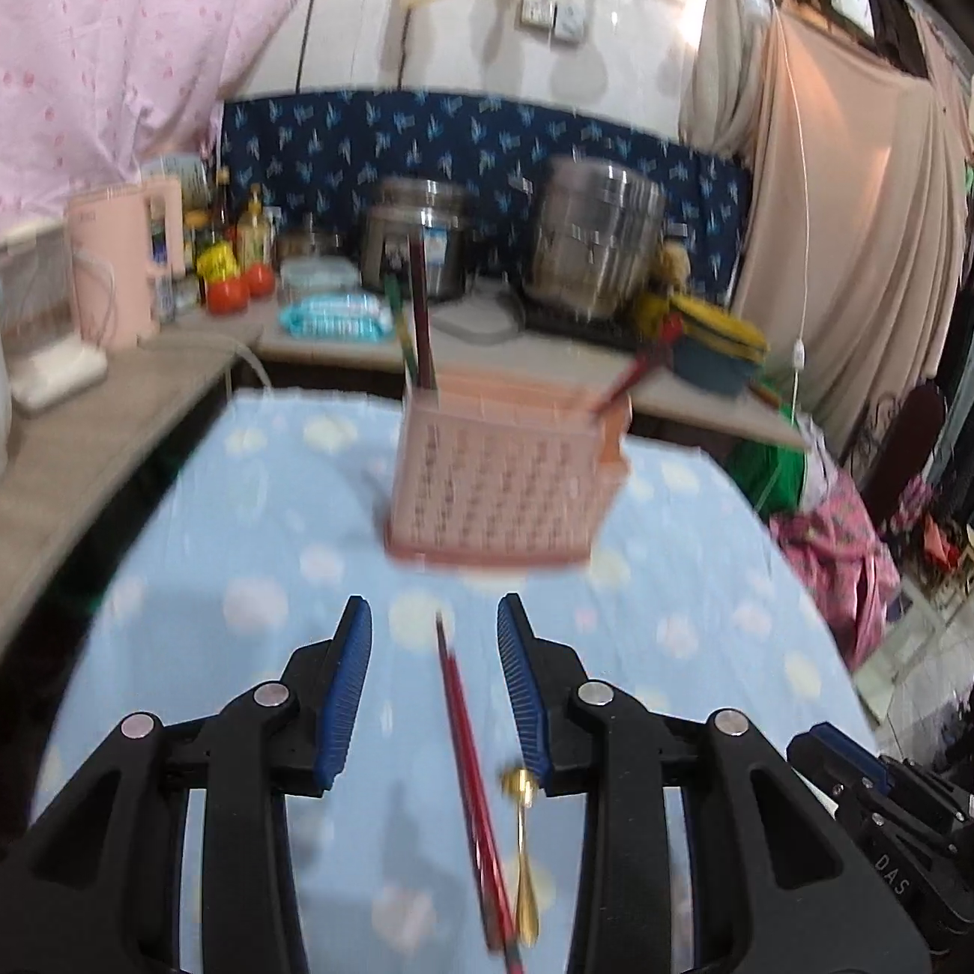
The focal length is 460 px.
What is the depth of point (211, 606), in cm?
29.9
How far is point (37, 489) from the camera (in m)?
0.30
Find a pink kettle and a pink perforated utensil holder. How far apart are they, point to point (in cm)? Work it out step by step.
Pink kettle: at (117, 275), depth ≈ 47.8 cm
Pink perforated utensil holder: at (508, 475), depth ≈ 32.1 cm
Difference across the image ≈ 56.7 cm
Depth difference = 47.8 − 32.1 = 15.7 cm
Straight-line distance = √(difference across the image² + depth difference²) = √(56.7² + 15.7²) = 58.8 cm
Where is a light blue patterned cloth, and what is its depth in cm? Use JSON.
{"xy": [687, 610], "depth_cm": 36.2}
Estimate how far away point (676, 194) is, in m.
0.91
